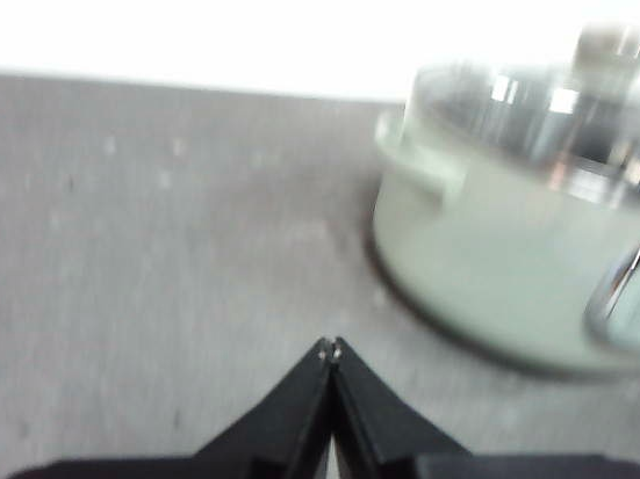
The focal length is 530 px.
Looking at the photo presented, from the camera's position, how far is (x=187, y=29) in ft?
2.253

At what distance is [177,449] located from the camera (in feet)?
0.874

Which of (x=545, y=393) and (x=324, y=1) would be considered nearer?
(x=545, y=393)

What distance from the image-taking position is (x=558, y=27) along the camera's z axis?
2.739ft

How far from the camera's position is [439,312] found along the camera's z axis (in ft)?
1.167

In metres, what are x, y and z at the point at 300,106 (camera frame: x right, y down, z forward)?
(-0.027, -0.181, 0.718)

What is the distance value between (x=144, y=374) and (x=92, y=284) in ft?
0.293

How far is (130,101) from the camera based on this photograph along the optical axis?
63.6 cm

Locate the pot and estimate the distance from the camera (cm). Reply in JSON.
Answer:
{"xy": [531, 261], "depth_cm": 30.2}

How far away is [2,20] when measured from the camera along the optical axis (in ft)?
2.055

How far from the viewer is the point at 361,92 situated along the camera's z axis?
801 millimetres

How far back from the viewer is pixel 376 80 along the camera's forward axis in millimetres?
799

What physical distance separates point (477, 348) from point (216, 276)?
19.3 centimetres

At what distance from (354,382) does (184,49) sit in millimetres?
680

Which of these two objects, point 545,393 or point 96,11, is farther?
point 96,11

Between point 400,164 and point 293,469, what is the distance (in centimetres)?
25.2

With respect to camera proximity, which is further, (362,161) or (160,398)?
(362,161)

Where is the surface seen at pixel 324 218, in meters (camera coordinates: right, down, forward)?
(0.004, -0.019, 0.481)
